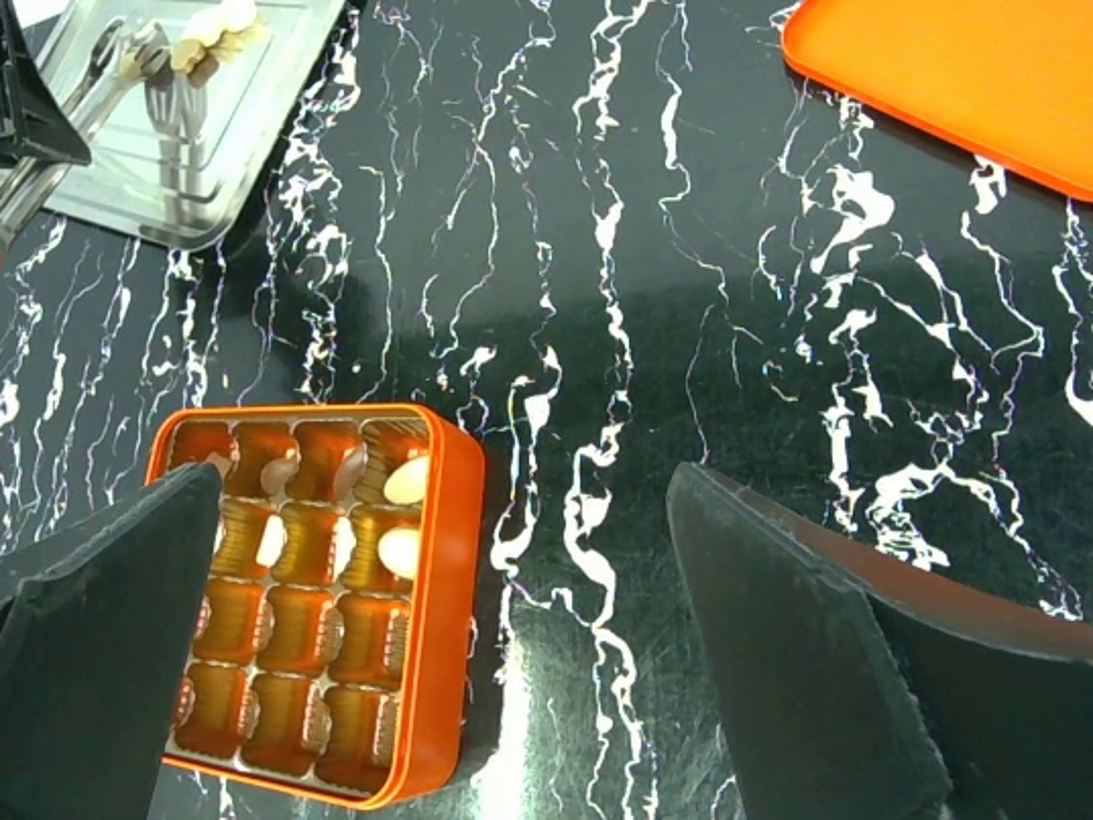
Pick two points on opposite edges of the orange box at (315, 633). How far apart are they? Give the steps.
True size ≈ 18.4 cm
Opposite edges: (315, 407), (315, 798)
Apparent size = 798 − 407 = 391 px
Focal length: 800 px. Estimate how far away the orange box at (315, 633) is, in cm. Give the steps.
Depth = focal length × true size / apparent size = 800 × 18.4 / 391 = 37.6 cm
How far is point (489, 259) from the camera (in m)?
0.469
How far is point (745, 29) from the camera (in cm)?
44.3
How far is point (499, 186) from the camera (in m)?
0.483
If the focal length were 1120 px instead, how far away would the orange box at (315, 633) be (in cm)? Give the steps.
Depth = focal length × true size / apparent size = 1120 × 18.4 / 391 = 52.7 cm
